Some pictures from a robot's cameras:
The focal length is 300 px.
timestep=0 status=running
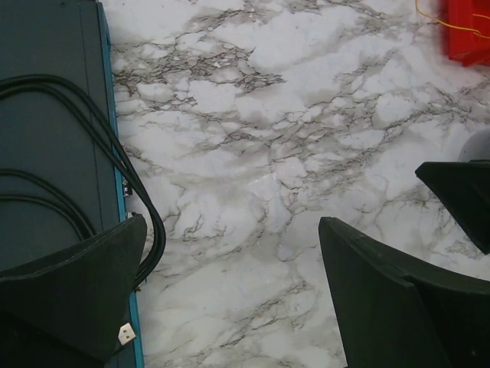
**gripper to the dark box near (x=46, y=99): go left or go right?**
left

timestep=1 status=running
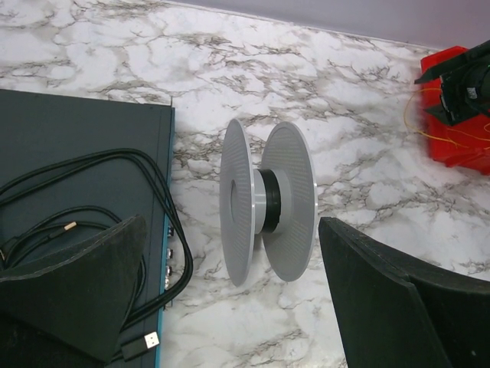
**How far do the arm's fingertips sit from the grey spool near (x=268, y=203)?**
roughly 19.5 centimeters

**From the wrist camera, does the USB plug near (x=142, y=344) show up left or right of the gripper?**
left

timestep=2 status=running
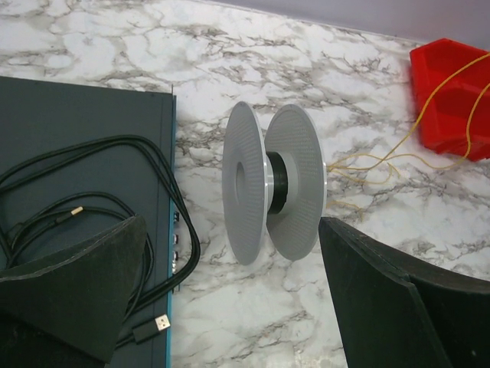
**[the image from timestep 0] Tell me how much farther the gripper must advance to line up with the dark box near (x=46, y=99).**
roughly 15.6 centimeters

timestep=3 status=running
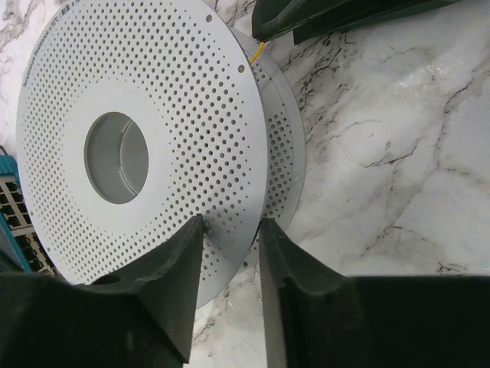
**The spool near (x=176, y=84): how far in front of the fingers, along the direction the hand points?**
roughly 5.6 centimeters

